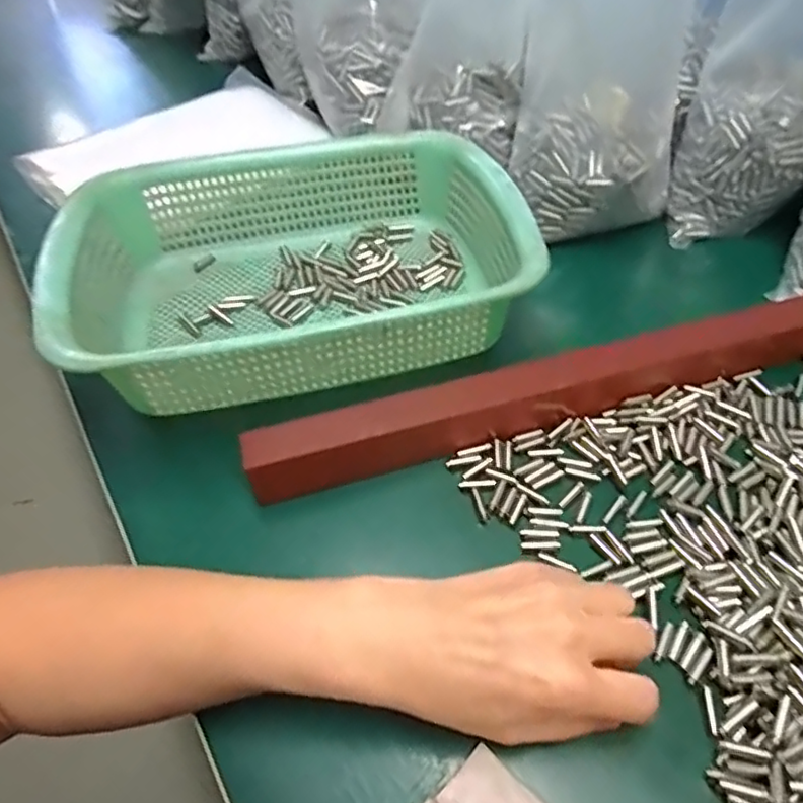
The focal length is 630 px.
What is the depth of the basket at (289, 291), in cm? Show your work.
Endpoints: (32, 308), (542, 235)
Actual size ≈ 36.4 cm
Size in the image = √((542 - 32)² + (308 - 235)²) = 515 px
Distance from the camera = focal length · actual size / size in the image = 630 · 36.4 / 515 = 44.5 cm
